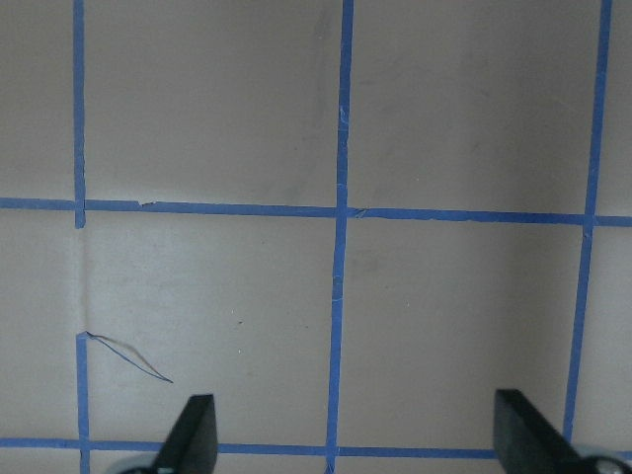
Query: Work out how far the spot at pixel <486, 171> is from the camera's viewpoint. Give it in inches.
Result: 17.1 in
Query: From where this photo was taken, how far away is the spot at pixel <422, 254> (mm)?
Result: 442 mm
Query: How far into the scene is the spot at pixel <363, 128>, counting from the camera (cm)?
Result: 42.8 cm
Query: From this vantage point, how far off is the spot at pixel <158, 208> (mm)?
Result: 433 mm
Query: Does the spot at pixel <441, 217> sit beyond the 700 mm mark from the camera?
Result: No
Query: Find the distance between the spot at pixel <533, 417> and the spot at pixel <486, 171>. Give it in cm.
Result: 34.4 cm
